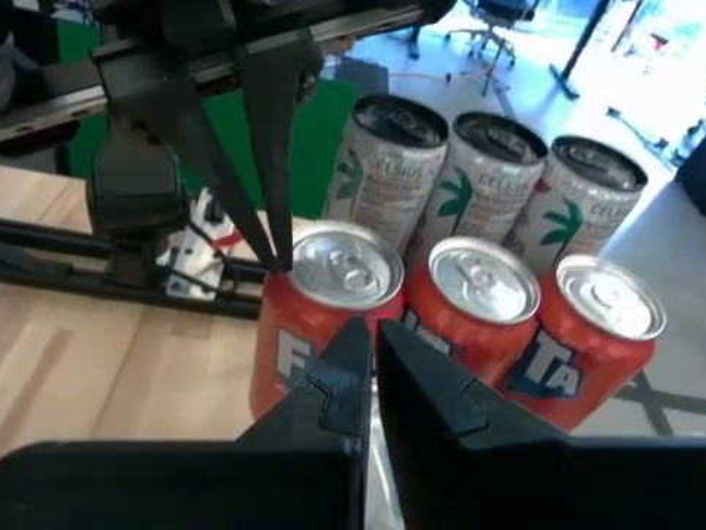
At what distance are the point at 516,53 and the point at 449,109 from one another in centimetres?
141.6

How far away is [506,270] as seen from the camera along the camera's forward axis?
0.771 ft

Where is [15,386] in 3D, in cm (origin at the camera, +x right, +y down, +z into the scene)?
(-29.2, 10.5, 40.1)

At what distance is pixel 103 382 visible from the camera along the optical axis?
1.388ft

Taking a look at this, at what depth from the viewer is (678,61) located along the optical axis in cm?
397.4

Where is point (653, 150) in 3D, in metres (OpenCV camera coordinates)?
(2.118, -0.804, 3.402)

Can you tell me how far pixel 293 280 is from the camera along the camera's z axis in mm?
200

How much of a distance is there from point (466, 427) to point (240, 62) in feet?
0.449

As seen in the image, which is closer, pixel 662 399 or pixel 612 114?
pixel 662 399

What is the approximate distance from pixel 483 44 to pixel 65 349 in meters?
4.229

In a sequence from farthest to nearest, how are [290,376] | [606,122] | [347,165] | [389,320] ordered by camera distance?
[606,122] > [347,165] > [290,376] > [389,320]

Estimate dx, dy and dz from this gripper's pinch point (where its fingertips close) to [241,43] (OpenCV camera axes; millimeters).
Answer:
(-45, -94, 54)

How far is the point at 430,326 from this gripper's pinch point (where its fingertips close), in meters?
0.108

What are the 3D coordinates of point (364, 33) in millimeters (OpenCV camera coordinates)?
(4, -91, 185)

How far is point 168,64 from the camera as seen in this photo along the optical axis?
153 millimetres

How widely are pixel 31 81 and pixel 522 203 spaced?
23.2 centimetres

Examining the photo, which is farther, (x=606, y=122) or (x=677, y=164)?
(x=606, y=122)

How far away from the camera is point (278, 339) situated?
21.0cm

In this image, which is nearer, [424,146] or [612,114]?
[424,146]

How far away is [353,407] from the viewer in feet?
0.217

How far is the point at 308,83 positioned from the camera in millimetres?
173

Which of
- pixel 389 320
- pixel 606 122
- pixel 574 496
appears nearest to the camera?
pixel 574 496

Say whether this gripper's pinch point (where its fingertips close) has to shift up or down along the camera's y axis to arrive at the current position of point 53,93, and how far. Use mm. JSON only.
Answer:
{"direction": "up", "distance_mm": 76}

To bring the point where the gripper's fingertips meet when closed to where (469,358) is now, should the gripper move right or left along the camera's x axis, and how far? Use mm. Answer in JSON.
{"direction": "right", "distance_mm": 45}

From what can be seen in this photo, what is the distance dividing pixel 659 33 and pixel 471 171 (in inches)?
188.74

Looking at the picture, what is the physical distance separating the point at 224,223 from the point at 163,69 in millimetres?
442

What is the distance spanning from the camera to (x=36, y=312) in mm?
456
